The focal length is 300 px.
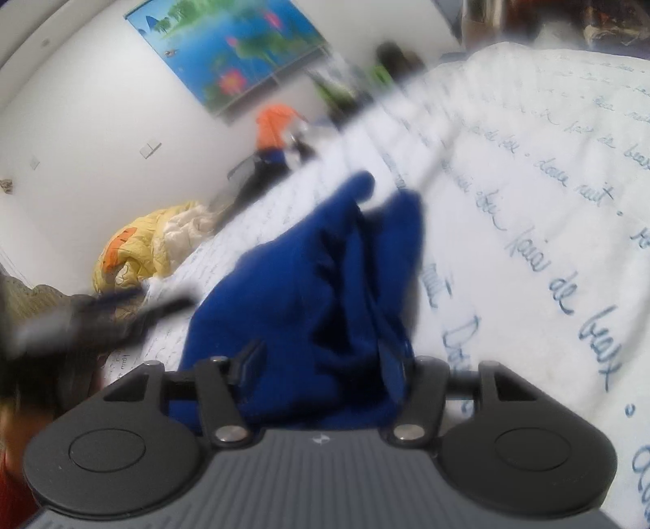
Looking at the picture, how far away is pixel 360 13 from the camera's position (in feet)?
6.678

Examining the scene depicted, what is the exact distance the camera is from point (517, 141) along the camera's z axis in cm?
23.1

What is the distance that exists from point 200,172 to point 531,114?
2298mm

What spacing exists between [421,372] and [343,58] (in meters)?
2.722

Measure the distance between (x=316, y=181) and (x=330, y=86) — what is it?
204.2 centimetres

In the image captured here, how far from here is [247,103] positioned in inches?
82.46

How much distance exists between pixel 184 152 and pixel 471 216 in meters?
2.346

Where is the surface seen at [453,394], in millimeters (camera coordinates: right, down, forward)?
(40, 37, 80)

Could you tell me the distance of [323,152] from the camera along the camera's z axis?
740mm

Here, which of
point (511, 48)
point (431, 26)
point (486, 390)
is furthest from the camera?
point (431, 26)

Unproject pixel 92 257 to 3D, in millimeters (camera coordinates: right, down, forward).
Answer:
(-1851, -127, 1953)

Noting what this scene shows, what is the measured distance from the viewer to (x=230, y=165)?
7.206 ft

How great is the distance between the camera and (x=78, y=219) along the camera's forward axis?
1.836 metres

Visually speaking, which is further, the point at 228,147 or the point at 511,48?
the point at 228,147

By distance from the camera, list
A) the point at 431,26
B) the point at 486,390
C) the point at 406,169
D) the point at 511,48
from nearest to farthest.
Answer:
the point at 486,390
the point at 406,169
the point at 511,48
the point at 431,26

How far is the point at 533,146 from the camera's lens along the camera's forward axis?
210 millimetres

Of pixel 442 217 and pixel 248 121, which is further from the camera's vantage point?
pixel 248 121

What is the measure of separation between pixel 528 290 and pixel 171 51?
8.976 ft

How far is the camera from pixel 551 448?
0.135 ft

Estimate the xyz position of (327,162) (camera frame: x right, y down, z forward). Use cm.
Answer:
(1.5, -24.1, 63.1)

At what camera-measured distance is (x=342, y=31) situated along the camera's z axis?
2109 millimetres

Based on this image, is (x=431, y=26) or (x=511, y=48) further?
(x=431, y=26)

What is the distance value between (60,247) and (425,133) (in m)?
2.709
